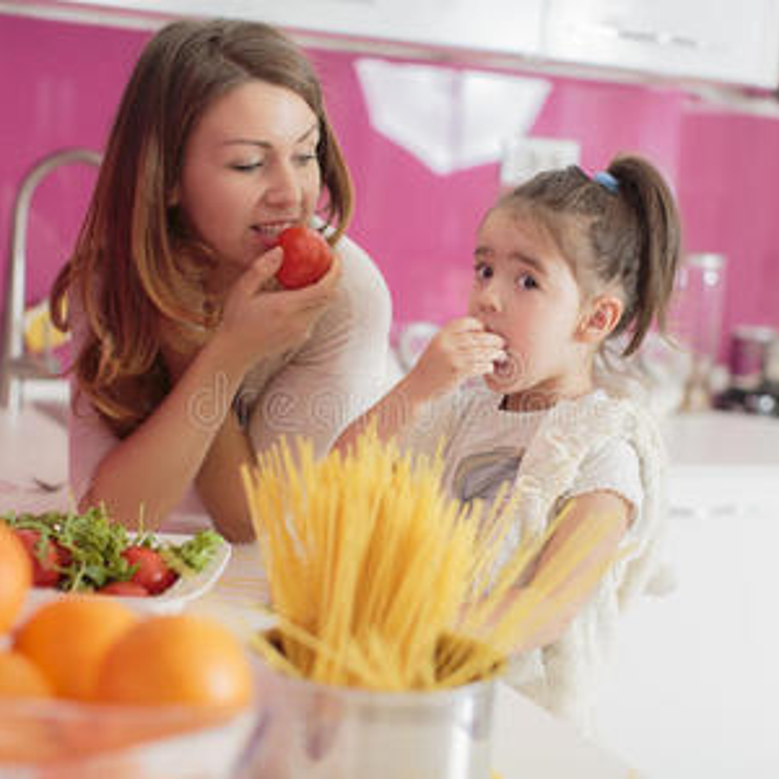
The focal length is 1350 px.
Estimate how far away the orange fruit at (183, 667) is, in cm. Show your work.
Endpoints: (99, 671), (252, 674)
Actual size ≈ 6.0 cm
Size in pixels = √((252 - 99)² + (674 - 671)²) = 153 px
Distance from the camera = focal length × actual size / size in pixels = 1350 × 6.0 / 153 = 52.9 cm
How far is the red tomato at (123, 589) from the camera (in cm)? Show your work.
Endpoints: (97, 591), (149, 592)
Actual size ≈ 3.4 cm
Size in pixels = √((149 - 97)² + (592 - 591)²) = 52 px
Distance from the camera = focal length × actual size / size in pixels = 1350 × 3.4 / 52 = 88.3 cm
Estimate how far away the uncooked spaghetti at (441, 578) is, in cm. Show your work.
Endpoints: (257, 541), (598, 541)
Actual size ≈ 17.5 cm
Size in pixels = 598 - 257 = 341 px
Distance from the camera = focal length × actual size / size in pixels = 1350 × 17.5 / 341 = 69.3 cm
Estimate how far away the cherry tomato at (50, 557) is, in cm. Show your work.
Endpoints: (33, 530), (52, 587)
Actual size ≈ 4.0 cm
Size in pixels = √((52 - 33)² + (587 - 530)²) = 60 px
Distance from the camera = focal length × actual size / size in pixels = 1350 × 4.0 / 60 = 90.0 cm
